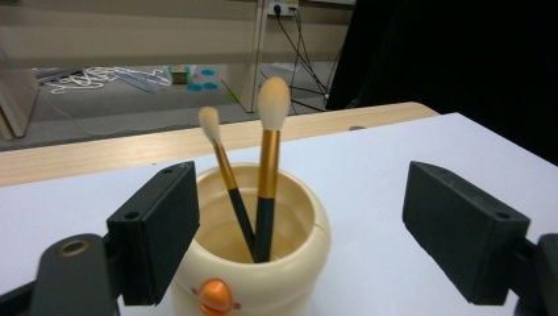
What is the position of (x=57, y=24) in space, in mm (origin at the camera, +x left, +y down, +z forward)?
(914, -552, 1168)

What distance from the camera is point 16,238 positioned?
0.786 ft

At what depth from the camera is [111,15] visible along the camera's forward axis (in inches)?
48.48

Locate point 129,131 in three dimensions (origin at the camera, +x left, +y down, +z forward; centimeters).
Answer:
(79.9, -14.6, 152.2)

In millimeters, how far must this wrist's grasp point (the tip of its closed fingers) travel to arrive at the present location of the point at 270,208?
83

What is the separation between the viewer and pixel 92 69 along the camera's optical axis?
6.619 feet

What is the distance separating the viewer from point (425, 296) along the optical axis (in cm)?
25.2

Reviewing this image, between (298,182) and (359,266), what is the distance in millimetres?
127

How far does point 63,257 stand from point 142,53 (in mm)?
1560

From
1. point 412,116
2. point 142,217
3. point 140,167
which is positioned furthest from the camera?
point 412,116

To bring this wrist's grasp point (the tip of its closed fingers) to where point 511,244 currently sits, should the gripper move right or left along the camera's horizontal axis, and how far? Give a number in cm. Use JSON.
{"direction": "right", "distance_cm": 4.5}

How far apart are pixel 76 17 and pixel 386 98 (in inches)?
56.57

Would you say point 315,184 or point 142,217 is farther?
point 315,184

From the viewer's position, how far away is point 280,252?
21.9 cm

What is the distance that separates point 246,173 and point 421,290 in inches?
7.65

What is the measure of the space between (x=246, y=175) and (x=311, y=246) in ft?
0.244

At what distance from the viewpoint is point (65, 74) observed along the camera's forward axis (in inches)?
73.81

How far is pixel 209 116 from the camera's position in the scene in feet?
0.595

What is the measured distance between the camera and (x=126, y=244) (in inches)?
2.53

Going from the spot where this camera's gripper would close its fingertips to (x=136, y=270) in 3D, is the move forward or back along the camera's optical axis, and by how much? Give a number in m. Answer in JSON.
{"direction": "back", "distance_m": 0.048}

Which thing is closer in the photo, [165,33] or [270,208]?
[270,208]

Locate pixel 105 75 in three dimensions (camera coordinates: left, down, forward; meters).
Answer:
(1.209, -0.577, 1.982)

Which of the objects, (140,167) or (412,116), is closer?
(140,167)

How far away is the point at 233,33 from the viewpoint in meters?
1.517

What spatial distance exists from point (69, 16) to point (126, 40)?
0.222 meters

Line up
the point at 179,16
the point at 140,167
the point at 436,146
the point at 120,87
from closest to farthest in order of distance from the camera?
the point at 140,167
the point at 436,146
the point at 179,16
the point at 120,87

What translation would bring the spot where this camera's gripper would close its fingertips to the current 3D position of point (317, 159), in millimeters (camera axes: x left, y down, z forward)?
(-44, -5, 280)
